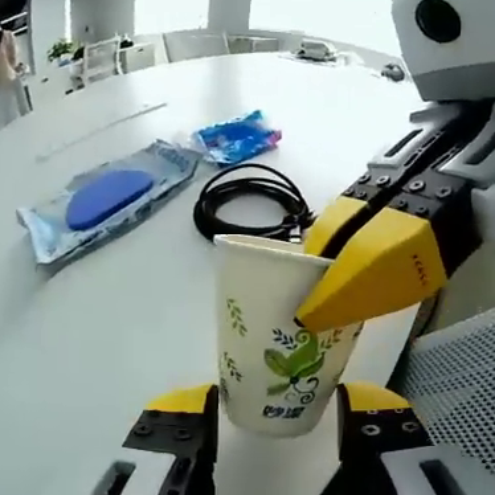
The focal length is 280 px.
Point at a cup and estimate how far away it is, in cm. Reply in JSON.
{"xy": [279, 368], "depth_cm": 9.9}
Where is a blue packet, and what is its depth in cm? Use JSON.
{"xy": [236, 140], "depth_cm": 35.6}
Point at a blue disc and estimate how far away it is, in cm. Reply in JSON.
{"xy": [115, 189], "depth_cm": 25.7}
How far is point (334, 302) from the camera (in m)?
0.08
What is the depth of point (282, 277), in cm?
9.0
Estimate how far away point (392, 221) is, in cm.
8.1
